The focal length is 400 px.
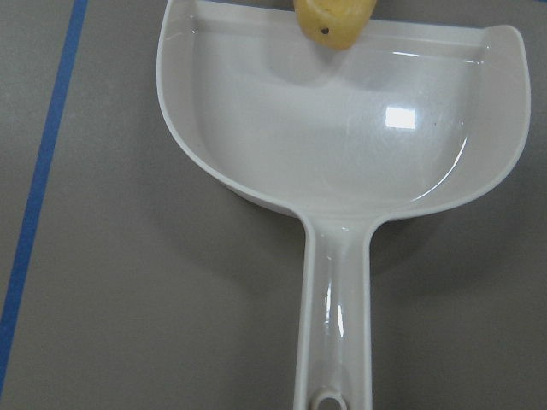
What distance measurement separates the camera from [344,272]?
0.194 m

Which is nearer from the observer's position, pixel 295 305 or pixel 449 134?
pixel 295 305

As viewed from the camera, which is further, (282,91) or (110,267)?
(282,91)

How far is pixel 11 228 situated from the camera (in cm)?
25.4

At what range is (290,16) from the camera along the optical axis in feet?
0.919

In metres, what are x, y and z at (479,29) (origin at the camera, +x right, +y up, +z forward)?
(0.148, 0.127, 0.282)

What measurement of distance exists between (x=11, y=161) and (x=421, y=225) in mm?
275

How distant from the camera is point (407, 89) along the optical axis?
0.277 m

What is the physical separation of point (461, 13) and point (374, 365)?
0.852 feet

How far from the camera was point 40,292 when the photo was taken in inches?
9.69

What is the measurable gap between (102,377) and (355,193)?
0.193m

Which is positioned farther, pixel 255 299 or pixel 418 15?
pixel 418 15

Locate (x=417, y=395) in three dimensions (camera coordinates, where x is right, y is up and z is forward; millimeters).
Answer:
(87, -113, 238)

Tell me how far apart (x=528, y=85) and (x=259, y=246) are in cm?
19.4

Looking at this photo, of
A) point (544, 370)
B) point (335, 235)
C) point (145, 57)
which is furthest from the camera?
point (145, 57)

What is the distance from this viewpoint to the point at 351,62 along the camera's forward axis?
0.918 feet

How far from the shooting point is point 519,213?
0.263m

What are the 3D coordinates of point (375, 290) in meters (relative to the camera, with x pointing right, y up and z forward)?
(0.064, -0.053, 0.251)

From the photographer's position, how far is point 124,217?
0.845 ft

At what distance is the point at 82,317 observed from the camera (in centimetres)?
24.4

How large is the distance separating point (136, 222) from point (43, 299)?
0.238ft

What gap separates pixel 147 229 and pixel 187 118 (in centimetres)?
7.7

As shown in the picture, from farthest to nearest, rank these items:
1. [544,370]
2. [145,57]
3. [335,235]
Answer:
[145,57] → [544,370] → [335,235]
